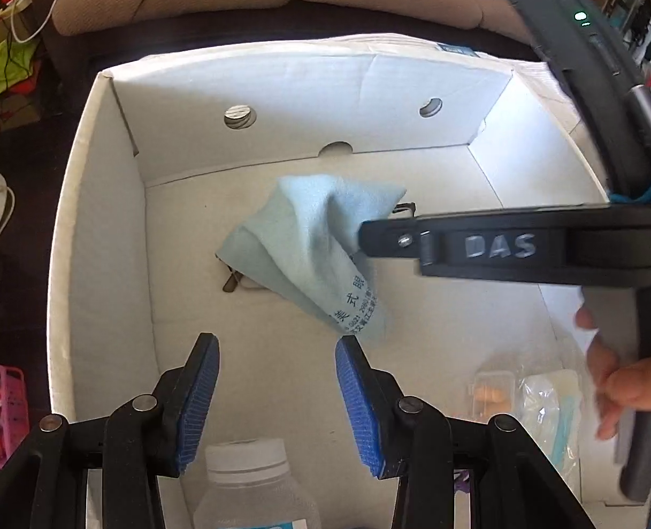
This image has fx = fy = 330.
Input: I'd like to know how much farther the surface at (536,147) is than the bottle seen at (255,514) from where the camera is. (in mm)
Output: 101mm
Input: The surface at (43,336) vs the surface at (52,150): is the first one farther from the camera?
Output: nope
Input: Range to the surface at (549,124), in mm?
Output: 197mm
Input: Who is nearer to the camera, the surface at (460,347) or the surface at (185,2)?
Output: the surface at (460,347)
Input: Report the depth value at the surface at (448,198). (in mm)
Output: 263mm
